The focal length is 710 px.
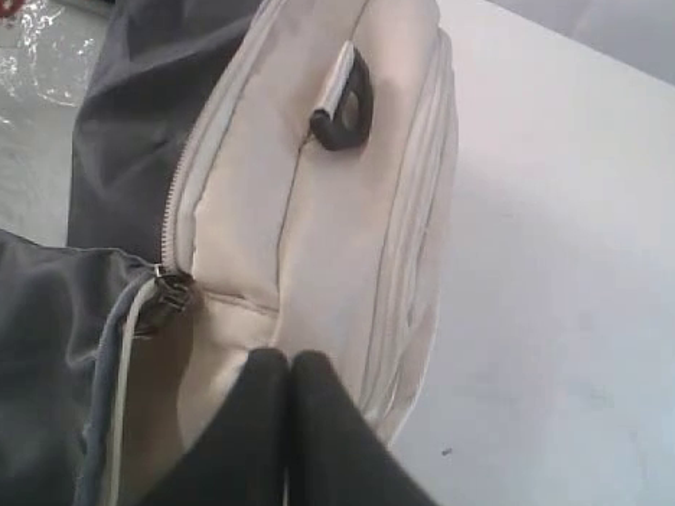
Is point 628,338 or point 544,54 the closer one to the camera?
point 628,338

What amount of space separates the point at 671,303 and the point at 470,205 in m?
0.150

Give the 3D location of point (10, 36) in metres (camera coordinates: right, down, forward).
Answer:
(-0.208, -0.138, 0.437)

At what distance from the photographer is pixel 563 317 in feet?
1.578

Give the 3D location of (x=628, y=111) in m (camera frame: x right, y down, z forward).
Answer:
(0.248, -0.122, 0.627)

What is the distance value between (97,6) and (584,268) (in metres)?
0.374

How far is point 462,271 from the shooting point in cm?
48.1

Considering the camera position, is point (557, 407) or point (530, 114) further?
point (530, 114)

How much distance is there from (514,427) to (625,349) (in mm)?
106

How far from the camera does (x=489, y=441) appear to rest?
1.369ft

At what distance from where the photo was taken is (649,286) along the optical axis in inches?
20.35

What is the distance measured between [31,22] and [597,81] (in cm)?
47.1

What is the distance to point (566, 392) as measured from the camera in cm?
44.9

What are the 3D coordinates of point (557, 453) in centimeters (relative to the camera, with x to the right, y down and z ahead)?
(12.5, 11.4, 42.4)

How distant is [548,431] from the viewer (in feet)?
1.413

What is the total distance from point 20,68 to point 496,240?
0.337 meters

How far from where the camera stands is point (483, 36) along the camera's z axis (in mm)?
639

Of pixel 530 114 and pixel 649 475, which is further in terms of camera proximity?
pixel 530 114

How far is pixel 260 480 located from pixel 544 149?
0.532m

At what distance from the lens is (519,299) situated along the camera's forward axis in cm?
48.1

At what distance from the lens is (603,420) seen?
445 millimetres
